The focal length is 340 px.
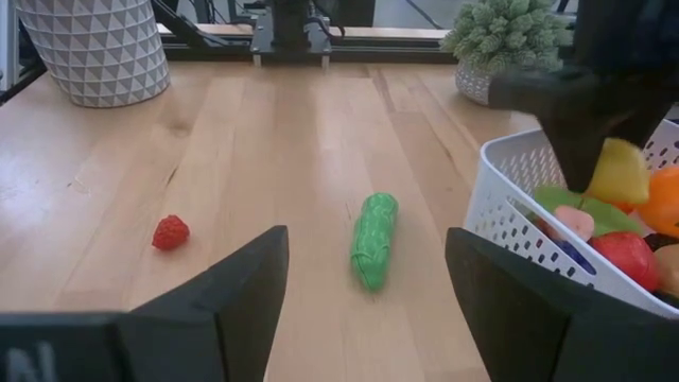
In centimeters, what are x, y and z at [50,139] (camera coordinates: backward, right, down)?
(-36.5, -30.9, -5.2)

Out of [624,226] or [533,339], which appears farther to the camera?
[624,226]

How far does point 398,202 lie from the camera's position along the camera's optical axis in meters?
0.326

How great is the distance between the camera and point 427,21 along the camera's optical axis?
3644mm

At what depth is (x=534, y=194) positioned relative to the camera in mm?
302

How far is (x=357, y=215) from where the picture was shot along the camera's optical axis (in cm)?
30.9

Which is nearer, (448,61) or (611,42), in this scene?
(611,42)

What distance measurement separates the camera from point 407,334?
0.230 m

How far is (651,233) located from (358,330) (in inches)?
10.10

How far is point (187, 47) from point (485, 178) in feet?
1.627

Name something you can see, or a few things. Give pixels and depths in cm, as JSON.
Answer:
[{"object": "cucumber", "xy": [373, 239], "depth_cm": 25.6}, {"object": "lemon", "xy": [617, 172], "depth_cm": 23.8}, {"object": "strawberry", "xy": [171, 232], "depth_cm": 26.1}]

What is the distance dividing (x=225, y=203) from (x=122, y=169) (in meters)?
0.118

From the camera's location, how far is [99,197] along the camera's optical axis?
30.6cm

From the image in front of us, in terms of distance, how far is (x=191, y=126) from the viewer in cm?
40.1

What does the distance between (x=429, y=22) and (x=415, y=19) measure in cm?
16.4

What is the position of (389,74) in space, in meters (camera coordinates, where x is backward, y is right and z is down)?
(-0.544, 0.082, -0.179)

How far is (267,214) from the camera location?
0.304 metres

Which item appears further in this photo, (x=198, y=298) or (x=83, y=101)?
(x=83, y=101)
